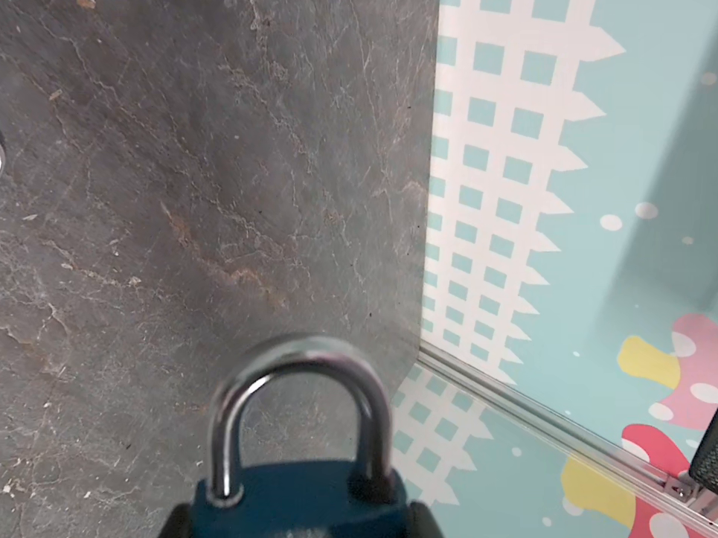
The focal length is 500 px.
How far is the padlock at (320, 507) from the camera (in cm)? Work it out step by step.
Physical size ≈ 3.5 cm
Edge pixels: (193, 511), (405, 506)
Size in the image = √((405 - 193)² + (511 - 506)²) = 212 px
Depth = focal length · physical size / size in the image = 500 · 3.5 / 212 = 8.3 cm
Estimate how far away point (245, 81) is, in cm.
30.9
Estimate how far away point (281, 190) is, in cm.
38.0
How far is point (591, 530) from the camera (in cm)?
71.7
